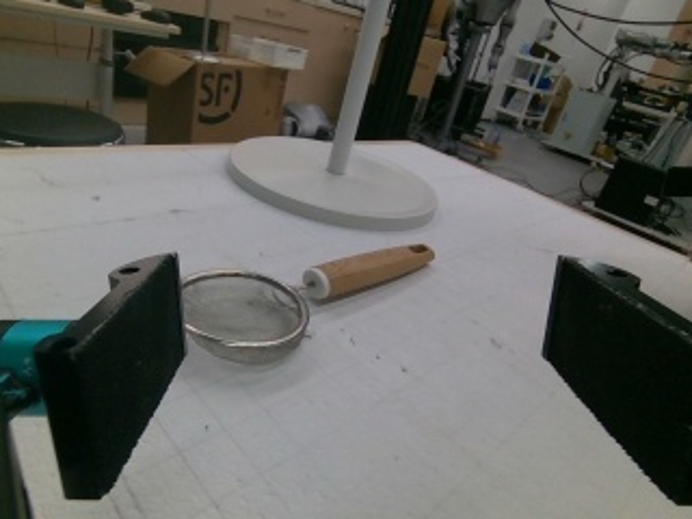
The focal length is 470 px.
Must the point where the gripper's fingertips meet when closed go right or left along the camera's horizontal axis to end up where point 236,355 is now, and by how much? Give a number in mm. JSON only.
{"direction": "left", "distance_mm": 54}

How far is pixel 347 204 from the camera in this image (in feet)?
1.310

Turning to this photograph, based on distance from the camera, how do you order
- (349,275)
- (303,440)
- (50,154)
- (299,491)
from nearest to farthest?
1. (299,491)
2. (303,440)
3. (349,275)
4. (50,154)

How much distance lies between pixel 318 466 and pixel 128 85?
8.868 feet

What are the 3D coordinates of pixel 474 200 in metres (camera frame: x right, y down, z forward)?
(0.146, -0.068, 0.546)

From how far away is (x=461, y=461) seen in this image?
0.199m

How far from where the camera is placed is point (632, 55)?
13.296ft

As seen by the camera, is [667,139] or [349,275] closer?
[349,275]

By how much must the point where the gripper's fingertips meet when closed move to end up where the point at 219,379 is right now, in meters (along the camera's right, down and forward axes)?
(-0.059, 0.046, 0.091)

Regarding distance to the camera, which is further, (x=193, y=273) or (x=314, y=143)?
(x=314, y=143)

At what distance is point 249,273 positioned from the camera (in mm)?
272

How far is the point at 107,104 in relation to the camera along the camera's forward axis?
1785 millimetres

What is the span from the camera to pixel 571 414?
9.67 inches

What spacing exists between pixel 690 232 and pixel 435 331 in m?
3.404

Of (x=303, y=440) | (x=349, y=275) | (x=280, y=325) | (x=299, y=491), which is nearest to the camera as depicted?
(x=299, y=491)

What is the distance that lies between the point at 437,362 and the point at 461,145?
359.1 cm

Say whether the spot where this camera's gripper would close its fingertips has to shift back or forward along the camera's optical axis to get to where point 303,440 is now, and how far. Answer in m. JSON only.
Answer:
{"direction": "forward", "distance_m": 0.074}

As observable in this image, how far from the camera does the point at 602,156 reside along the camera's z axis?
432.9 centimetres

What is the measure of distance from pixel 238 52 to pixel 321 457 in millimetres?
2095

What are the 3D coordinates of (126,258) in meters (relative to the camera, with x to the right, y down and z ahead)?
(-0.129, -0.001, 0.268)

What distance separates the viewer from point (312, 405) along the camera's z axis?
206mm

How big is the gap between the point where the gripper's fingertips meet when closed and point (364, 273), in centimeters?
17.8

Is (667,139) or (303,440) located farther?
(667,139)

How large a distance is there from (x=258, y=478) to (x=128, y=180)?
28.1 centimetres

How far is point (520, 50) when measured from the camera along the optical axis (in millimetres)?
4690

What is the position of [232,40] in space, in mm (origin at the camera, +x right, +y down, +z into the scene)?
(-487, -939, 1977)

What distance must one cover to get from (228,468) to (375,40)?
367 millimetres
